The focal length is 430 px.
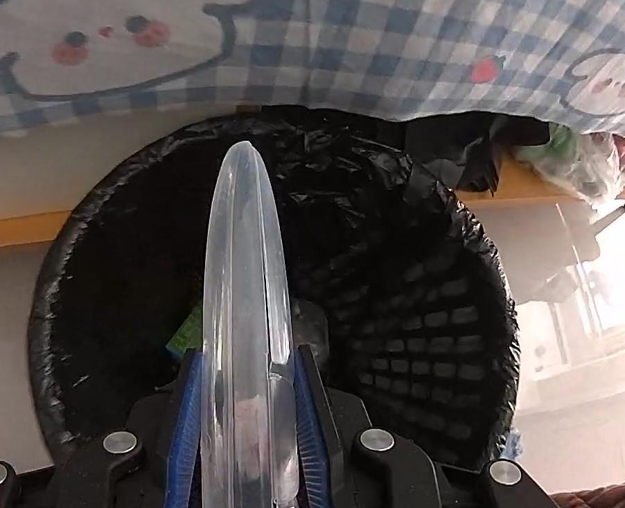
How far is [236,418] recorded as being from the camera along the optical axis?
0.12m

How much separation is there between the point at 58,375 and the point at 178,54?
0.553 feet

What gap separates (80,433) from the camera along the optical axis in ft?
0.58

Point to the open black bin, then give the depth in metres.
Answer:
(429,306), 0.306 metres

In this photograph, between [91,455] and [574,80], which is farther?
[574,80]

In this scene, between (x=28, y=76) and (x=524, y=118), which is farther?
(x=524, y=118)

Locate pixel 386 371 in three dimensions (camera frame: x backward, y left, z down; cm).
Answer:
(-36.3, -6.8, 10.3)

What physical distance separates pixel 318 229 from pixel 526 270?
44.4 centimetres

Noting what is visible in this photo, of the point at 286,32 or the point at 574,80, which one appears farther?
the point at 574,80

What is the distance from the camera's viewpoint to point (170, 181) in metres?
0.25

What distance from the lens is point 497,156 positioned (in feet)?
1.35

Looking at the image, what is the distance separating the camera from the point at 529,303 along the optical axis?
1.960ft

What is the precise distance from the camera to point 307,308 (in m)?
0.42

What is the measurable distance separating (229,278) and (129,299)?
17.9 cm

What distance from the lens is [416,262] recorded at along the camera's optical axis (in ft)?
0.99

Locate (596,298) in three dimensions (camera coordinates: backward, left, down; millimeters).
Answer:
(-646, -522, 75)

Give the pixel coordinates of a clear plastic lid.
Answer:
(245, 333)

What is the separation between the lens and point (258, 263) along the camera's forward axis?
14.3cm

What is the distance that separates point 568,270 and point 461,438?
54.9 centimetres
